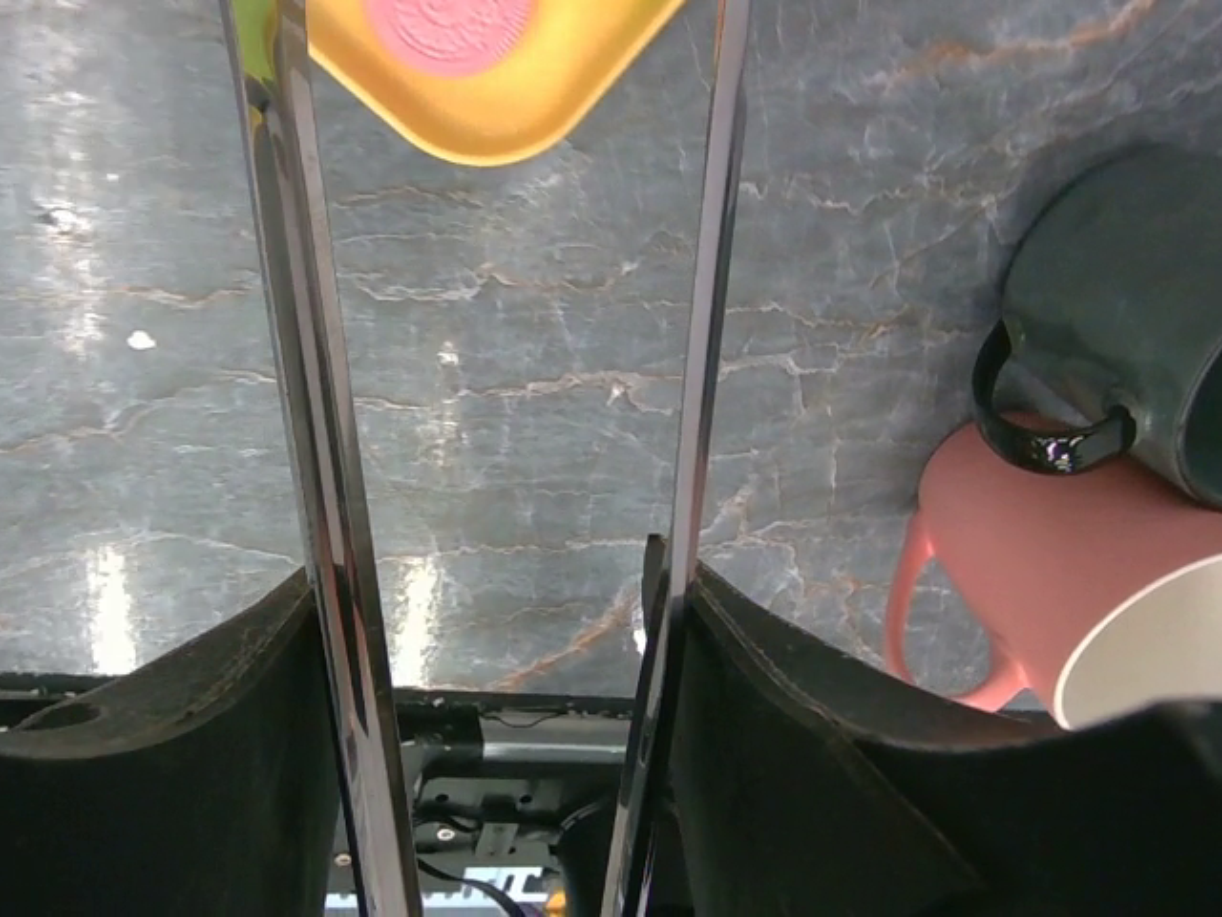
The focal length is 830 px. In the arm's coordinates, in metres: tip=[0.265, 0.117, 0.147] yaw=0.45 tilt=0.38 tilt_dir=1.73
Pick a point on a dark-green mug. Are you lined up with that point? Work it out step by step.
Dark-green mug: pixel (1163, 323)
Spot straight below the gripper: (458, 308)
Gap right in the image ≈ 0.188 m
Gap up in the image ≈ 0.012 m
Image right, in the arm's axes = (cos(yaw), sin(yaw)) = (cos(0.45), sin(0.45)) = (0.900, 0.435)
Image up, in the arm's axes = (-sin(yaw), cos(yaw)) = (-0.435, 0.900)
Move = gap right · image right + gap up · image up = 0.188 · (0.900, 0.435) + 0.012 · (-0.435, 0.900) = (0.164, 0.093) m
Target = tip + move = (0.265, 0.117) + (0.164, 0.093) = (0.429, 0.210) m
Length of the move = √(0.164² + 0.093²) = 0.189 m
Lined up (within 0.02 m)? 0.189 ≥ 0.02, so no
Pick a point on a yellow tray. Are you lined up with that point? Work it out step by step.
Yellow tray: pixel (482, 119)
Spot straight below the gripper: (458, 308)
Gap right in the image ≈ 0.009 m
Gap up in the image ≈ 0.059 m
Image right, in the arm's axes = (cos(yaw), sin(yaw)) = (cos(0.45), sin(0.45)) = (0.900, 0.435)
Image up, in the arm's axes = (-sin(yaw), cos(yaw)) = (-0.435, 0.900)
Move = gap right · image right + gap up · image up = 0.009 · (0.900, 0.435) + 0.059 · (-0.435, 0.900) = (-0.018, 0.057) m
Target = tip + move = (0.265, 0.117) + (-0.018, 0.057) = (0.247, 0.174) m
Length of the move = √((-0.018)² + 0.057²) = 0.060 m
Lined up (within 0.02 m)? 0.060 ≥ 0.02, so no
